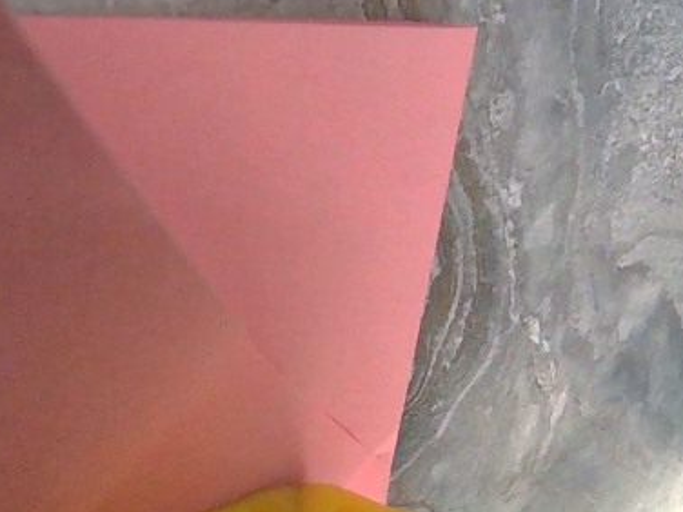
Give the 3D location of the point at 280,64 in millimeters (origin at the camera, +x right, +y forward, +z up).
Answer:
(-6, 66, 18)

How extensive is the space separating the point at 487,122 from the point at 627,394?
0.402ft

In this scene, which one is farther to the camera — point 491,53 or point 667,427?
point 667,427

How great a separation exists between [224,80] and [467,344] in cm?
6.8

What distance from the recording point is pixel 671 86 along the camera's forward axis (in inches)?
5.72

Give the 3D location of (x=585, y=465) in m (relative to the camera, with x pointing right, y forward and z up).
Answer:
(0.062, 0.186, -0.053)

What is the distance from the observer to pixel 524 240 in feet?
0.391

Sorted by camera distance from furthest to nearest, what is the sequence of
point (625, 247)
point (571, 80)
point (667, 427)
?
point (667, 427)
point (625, 247)
point (571, 80)

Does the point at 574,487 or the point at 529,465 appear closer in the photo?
the point at 529,465

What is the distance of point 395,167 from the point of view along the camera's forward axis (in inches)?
3.27

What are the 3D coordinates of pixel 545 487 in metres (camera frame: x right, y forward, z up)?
(0.047, 0.168, -0.053)

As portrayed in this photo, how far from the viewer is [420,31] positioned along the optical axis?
7.9cm

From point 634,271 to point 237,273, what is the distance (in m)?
0.121

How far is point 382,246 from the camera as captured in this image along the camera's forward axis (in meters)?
0.086

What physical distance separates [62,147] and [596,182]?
0.343ft

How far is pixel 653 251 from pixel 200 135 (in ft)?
0.449

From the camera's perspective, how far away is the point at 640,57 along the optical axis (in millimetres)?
129

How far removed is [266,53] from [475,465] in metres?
0.096

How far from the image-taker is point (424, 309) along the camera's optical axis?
0.103 metres

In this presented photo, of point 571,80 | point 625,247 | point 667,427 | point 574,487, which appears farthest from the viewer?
point 667,427

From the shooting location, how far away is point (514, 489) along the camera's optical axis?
15.4 centimetres

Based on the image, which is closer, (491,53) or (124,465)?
(124,465)

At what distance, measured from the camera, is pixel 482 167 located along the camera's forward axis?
0.102 metres
